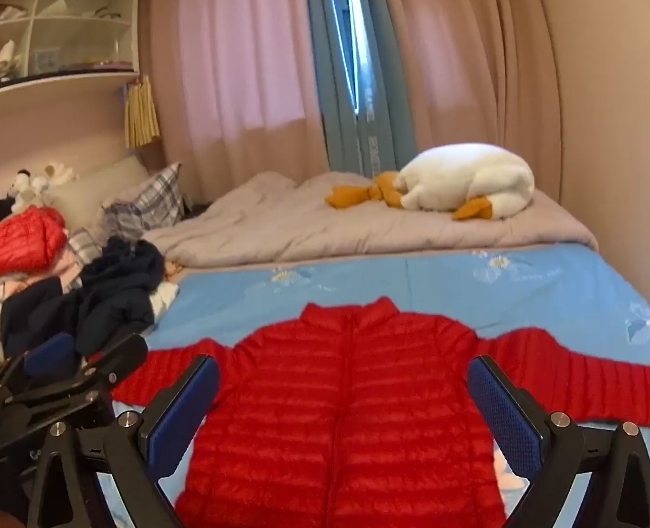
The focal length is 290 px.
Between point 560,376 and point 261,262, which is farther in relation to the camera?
point 261,262

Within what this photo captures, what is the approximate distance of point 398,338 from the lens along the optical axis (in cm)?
47.7

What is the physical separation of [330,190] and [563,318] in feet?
3.458

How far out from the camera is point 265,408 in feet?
1.274

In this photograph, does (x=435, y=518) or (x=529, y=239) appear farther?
(x=529, y=239)

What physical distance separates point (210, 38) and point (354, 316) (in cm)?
170.0

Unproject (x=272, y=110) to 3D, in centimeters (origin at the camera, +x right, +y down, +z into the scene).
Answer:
(-29.0, -81.9, 140.5)

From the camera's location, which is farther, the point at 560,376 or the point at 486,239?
the point at 486,239

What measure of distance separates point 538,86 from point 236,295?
1.673 metres

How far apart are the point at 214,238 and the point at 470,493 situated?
3.365 feet

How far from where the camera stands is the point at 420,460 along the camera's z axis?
0.909 ft

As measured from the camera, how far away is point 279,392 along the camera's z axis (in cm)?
41.9

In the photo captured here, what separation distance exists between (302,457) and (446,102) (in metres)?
1.501

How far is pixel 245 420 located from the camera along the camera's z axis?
0.370m

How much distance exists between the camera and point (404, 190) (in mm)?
965

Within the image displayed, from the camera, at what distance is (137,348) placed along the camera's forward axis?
0.131 meters

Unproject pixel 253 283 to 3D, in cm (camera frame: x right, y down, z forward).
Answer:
(-20.1, 5.3, 80.8)

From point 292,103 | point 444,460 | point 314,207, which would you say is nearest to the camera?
point 444,460

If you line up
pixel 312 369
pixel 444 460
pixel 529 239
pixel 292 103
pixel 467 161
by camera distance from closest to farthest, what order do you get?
1. pixel 444 460
2. pixel 312 369
3. pixel 529 239
4. pixel 467 161
5. pixel 292 103

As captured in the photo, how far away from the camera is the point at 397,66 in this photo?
1.141 meters

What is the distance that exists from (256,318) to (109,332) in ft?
1.310

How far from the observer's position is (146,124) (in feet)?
4.287

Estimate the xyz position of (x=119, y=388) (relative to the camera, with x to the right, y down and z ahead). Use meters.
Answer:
(-0.427, 0.247, 0.456)
